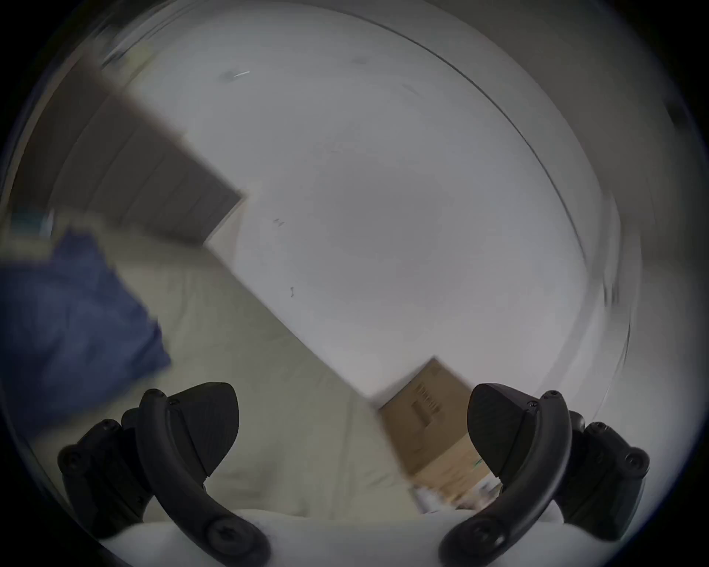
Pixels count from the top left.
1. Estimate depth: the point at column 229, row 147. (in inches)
Seen from the camera, the point at column 229, row 147 lies at a depth of 38.6in.
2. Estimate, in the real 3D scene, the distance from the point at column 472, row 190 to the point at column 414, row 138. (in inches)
The estimated distance from the point at column 414, row 138 to the point at column 472, row 190 is 21.3in.
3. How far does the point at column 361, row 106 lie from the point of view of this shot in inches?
Relative to the camera, the point at column 361, row 106 sits at a depth of 42.7in.
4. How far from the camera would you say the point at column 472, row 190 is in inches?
The distance between the lens and the point at column 472, row 190 is 48.8in.
